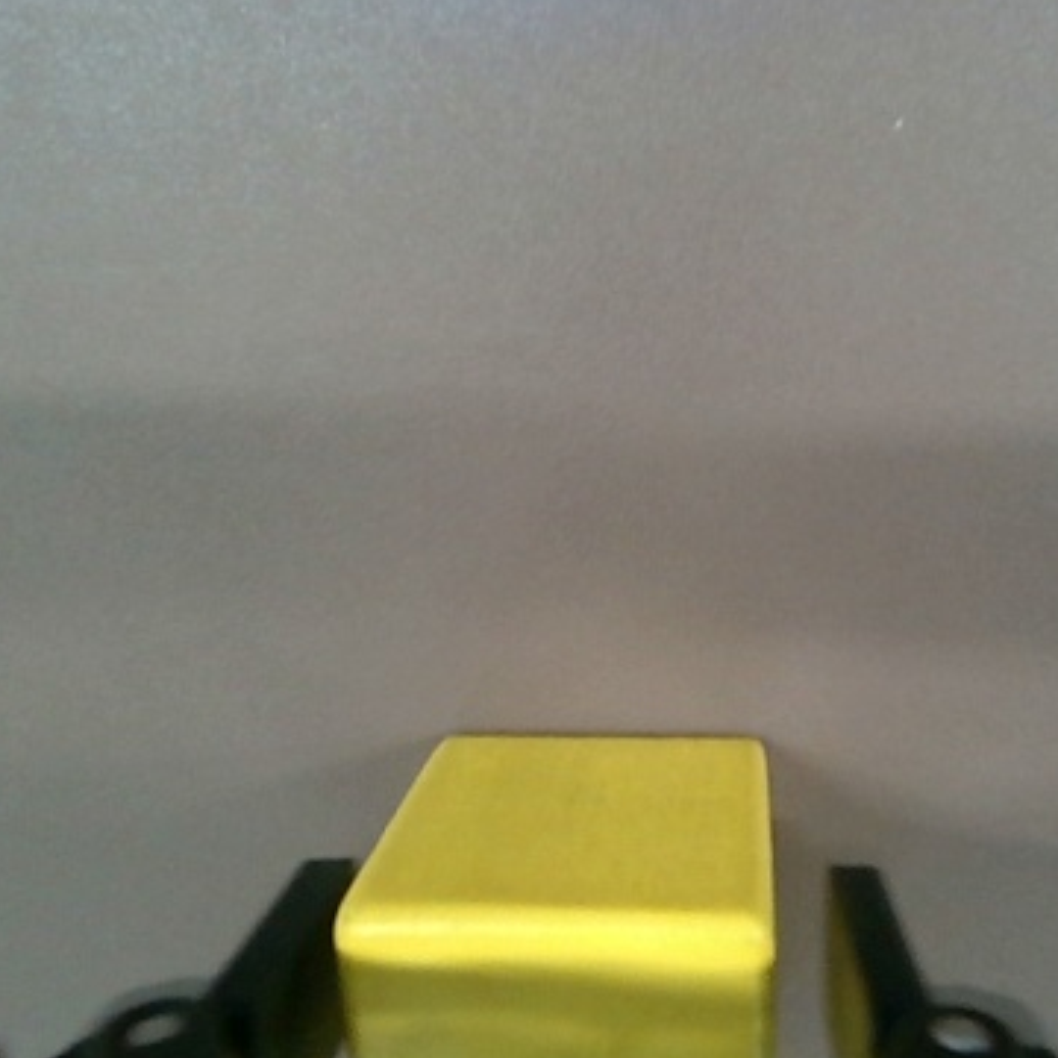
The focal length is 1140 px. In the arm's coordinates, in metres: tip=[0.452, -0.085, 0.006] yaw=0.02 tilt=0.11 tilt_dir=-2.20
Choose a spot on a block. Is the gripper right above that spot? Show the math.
Block: pixel (562, 971)
Where the gripper would land: (599, 921)
Offset right in the picture: about 0.000 m
Offset up in the picture: about 0.016 m, after correcting for the viewing angle (in raw pixels, the point is below the landing spot)
Picture right, in the arm's axes = (cos(yaw), sin(yaw)) = (cos(0.02), sin(0.02)) = (1.000, 0.020)
Picture up, in the arm's axes = (-sin(yaw), cos(yaw)) = (-0.020, 1.000)
Move = offset right * picture right + offset up * picture up = 0.000 * (1.000, 0.020) + 0.016 * (-0.020, 1.000) = (0.000, 0.016) m
Target = tip + move = (0.452, -0.085) + (0.000, 0.016) = (0.452, -0.069) m
Distance to move = sqrt(0.000^2 + 0.016^2) = 0.016 m
Lined up (within 0.02 m)? 0.016 < 0.02, so yes
